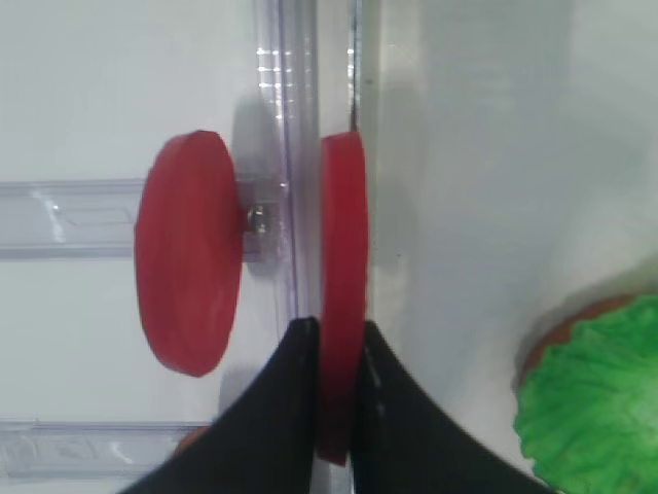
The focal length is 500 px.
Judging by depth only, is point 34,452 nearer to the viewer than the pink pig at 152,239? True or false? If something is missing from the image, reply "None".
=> None
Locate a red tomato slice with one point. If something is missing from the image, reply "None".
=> 343,257
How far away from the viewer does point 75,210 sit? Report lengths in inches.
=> The camera is 8.5 inches from point 75,210.
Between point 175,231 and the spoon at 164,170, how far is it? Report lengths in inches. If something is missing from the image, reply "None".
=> None
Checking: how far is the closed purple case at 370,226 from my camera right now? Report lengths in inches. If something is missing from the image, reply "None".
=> None
